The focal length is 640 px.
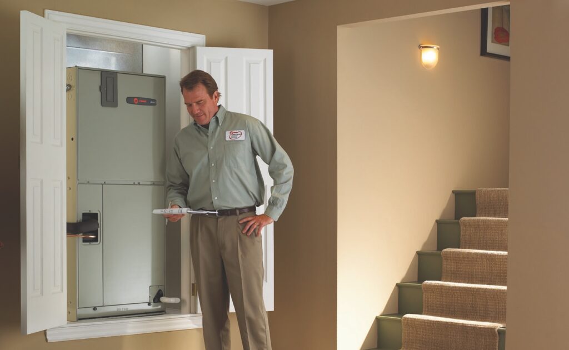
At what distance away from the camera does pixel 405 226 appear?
15.7 feet

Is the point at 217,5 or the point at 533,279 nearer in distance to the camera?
the point at 533,279

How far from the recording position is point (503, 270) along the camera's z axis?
4352mm

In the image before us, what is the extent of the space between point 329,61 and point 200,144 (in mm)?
1255

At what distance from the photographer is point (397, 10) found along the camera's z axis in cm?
394

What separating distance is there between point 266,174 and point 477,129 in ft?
7.04

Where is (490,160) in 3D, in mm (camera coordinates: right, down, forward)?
(1806, -124, 5629)

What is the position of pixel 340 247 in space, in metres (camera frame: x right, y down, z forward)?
(0.37, 0.48, 4.25)

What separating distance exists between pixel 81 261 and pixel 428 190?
8.58 feet

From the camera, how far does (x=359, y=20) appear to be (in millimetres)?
4125

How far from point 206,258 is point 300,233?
1217 mm

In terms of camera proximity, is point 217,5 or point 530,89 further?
point 217,5

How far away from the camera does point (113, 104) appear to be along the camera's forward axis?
13.3ft

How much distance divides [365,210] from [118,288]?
1.72 m

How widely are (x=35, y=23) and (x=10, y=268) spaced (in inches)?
54.2

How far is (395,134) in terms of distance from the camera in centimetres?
467

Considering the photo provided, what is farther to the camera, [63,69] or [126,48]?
[126,48]

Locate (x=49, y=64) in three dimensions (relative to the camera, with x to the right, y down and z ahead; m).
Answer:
(-1.26, -0.60, 3.45)

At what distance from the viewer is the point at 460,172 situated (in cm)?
529

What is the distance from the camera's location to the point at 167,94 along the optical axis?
463cm

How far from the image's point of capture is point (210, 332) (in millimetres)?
3428
